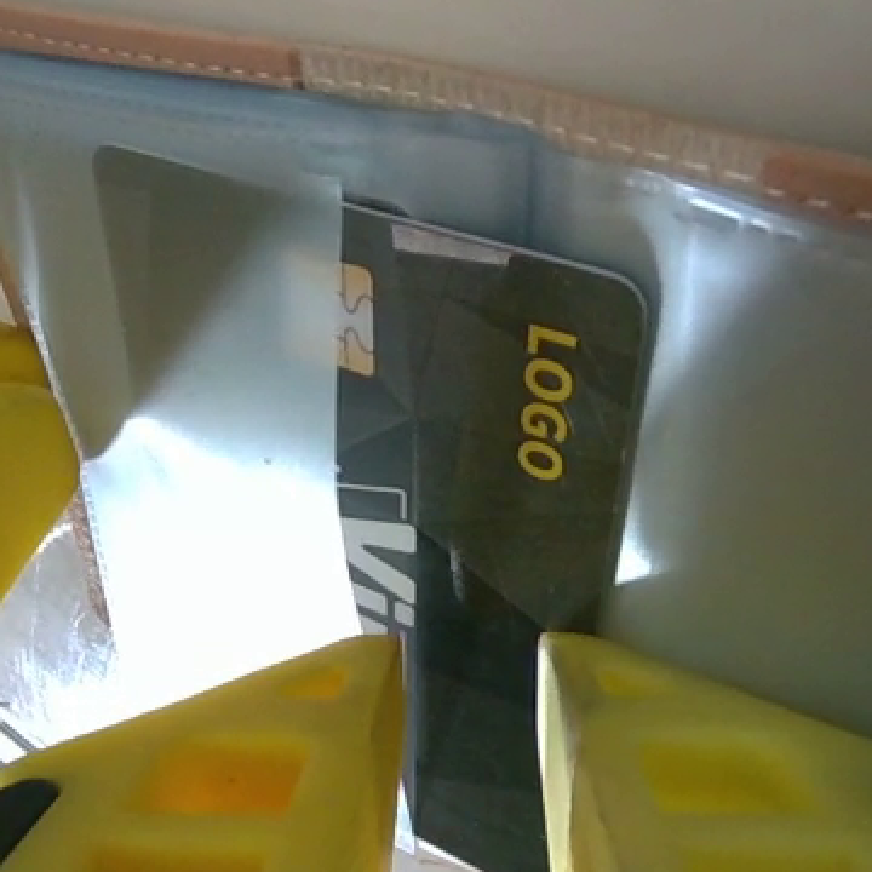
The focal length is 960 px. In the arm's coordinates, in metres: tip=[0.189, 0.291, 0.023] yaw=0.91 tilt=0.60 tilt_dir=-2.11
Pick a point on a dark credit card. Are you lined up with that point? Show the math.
Dark credit card: pixel (514, 463)
Where the gripper would land if lowered vertically: (485, 668)
Offset right in the image ~ 0.002 m
Offset up in the image ~ 0.025 m
Image right, in the arm's axes = (cos(yaw), sin(yaw)) = (cos(0.91), sin(0.91)) = (0.614, 0.790)
Image up, in the arm's axes = (-sin(yaw), cos(yaw)) = (-0.790, 0.614)
Move = offset right * image right + offset up * image up = 0.002 * (0.614, 0.790) + 0.025 * (-0.790, 0.614) = (-0.019, 0.017) m
Target = tip + move = (0.189, 0.291) + (-0.019, 0.017) = (0.170, 0.308) m
Length of the move = sqrt((-0.019)**2 + 0.017**2) = 0.025 m
Lined up (within 0.02 m)? 0.025 >= 0.02, so no
